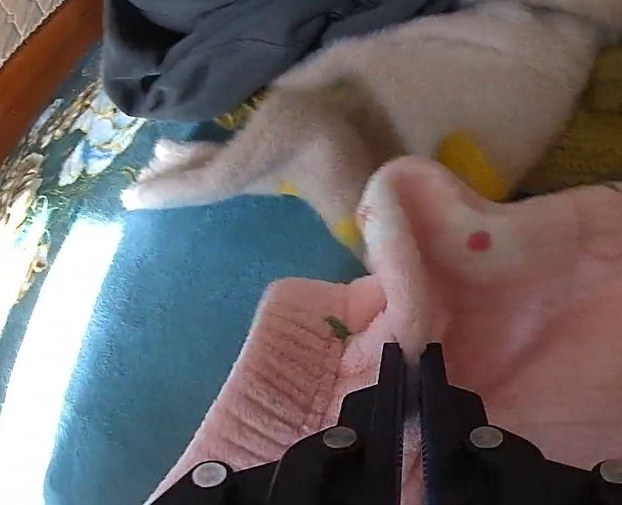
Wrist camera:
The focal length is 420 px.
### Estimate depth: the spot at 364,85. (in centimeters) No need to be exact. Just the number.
22

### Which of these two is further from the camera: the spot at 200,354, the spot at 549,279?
spot at 200,354

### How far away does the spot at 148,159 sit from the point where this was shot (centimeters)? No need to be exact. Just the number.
39

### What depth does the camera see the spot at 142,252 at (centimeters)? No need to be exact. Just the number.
32

